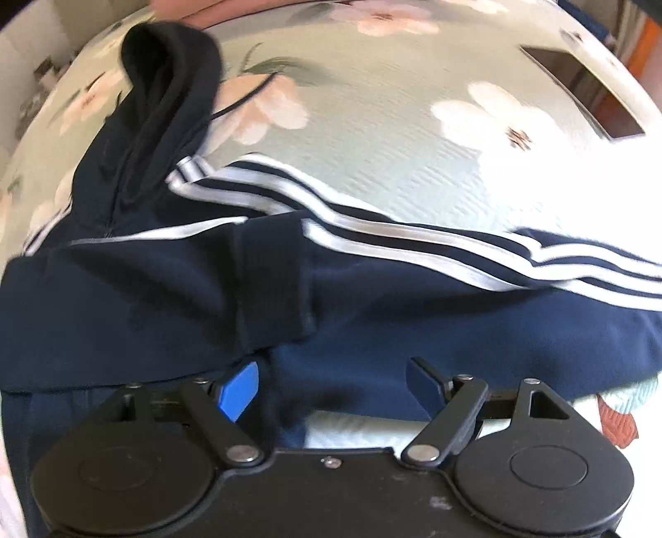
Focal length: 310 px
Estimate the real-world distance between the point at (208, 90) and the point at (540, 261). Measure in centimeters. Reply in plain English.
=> The point at (540, 261) lies at a distance from the point at (208, 90) of about 40.0 cm.
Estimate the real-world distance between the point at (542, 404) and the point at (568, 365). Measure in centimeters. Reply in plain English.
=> The point at (568, 365) lies at a distance from the point at (542, 404) of about 16.9 cm.
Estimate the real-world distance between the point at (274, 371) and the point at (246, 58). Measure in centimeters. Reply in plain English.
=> The point at (246, 58) lies at a distance from the point at (274, 371) of about 45.0 cm.
